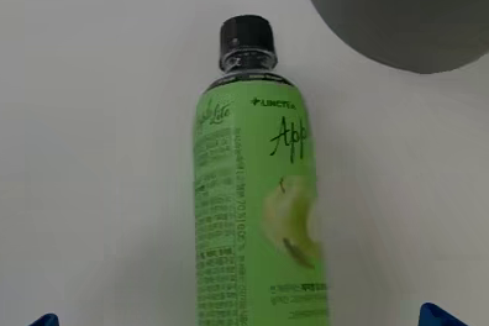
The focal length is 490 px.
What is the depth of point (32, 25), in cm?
29.6
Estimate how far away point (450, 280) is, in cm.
28.7
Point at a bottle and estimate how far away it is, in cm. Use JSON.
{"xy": [261, 287], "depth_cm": 21.0}
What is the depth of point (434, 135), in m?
0.310
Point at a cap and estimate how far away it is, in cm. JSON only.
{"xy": [247, 31], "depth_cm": 25.9}
